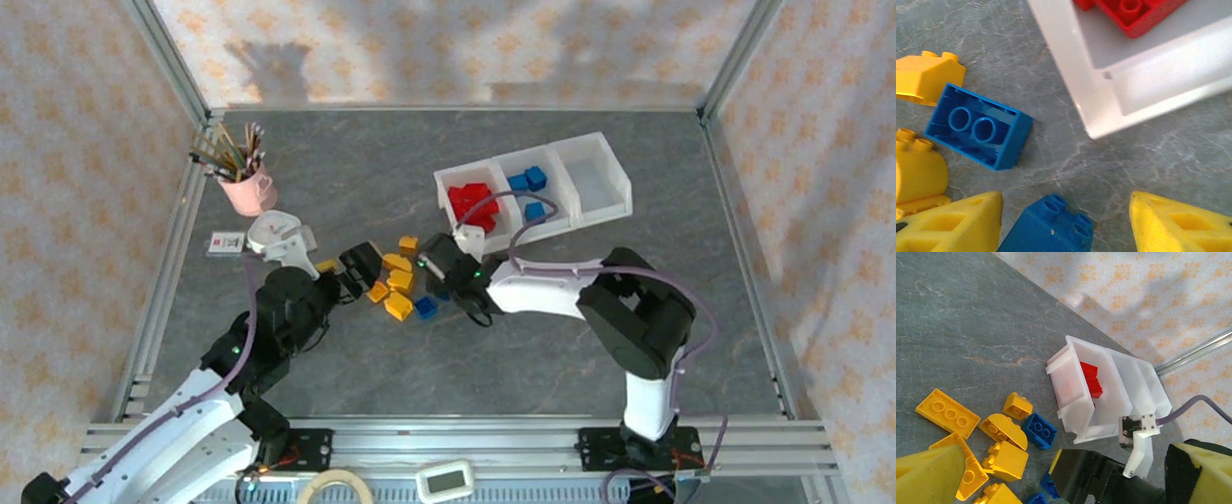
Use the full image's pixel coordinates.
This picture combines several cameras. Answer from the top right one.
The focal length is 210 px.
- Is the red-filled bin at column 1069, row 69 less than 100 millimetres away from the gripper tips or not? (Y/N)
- Y.
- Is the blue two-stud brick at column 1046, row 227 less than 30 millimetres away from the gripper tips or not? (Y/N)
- Y.
